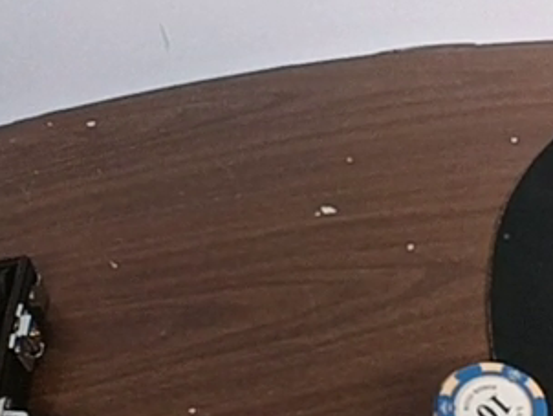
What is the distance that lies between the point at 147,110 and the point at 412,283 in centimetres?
25.7

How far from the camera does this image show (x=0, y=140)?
0.473 meters

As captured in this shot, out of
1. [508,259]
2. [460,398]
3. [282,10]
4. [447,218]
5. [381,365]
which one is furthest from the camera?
[282,10]

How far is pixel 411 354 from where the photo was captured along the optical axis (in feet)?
0.911

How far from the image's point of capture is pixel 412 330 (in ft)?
0.946

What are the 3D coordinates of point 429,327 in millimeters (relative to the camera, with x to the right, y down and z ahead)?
(74, 57, 288)

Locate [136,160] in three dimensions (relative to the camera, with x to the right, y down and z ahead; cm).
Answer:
(-9.7, -3.4, 42.2)

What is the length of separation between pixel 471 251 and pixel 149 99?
282 millimetres

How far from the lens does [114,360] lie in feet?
0.982

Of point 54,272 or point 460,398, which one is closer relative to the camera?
point 460,398

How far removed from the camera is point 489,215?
33.8 centimetres

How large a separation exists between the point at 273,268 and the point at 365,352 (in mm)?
73

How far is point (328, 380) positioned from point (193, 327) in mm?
77

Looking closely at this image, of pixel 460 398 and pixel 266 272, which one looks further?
pixel 266 272

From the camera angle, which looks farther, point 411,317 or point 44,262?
point 44,262

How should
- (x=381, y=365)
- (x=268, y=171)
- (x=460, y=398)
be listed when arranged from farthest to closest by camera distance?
1. (x=268, y=171)
2. (x=381, y=365)
3. (x=460, y=398)

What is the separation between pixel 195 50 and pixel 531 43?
282 millimetres

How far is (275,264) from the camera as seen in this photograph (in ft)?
1.089

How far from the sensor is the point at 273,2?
0.467 m

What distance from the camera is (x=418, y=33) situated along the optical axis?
490mm

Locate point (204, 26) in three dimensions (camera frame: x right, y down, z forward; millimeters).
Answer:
(-60, -143, 476)

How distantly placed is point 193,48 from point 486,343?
13.09 inches

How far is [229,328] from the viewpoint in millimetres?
304
